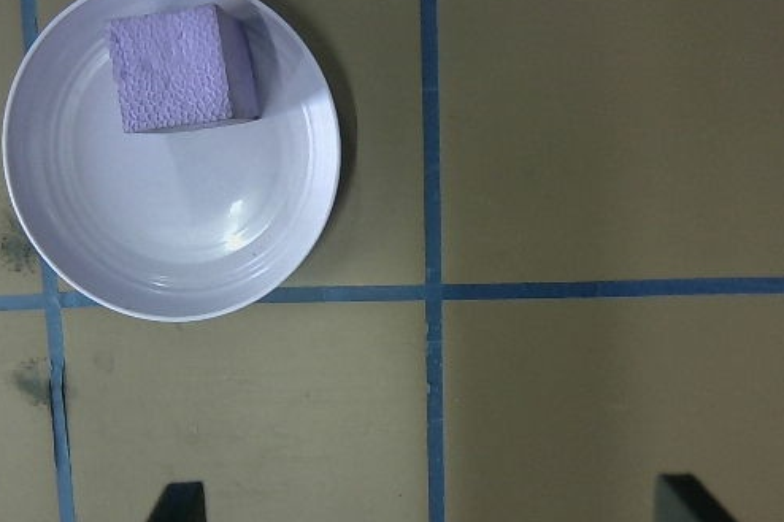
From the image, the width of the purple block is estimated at 7.7 cm.
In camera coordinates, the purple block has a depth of 38.0 cm.
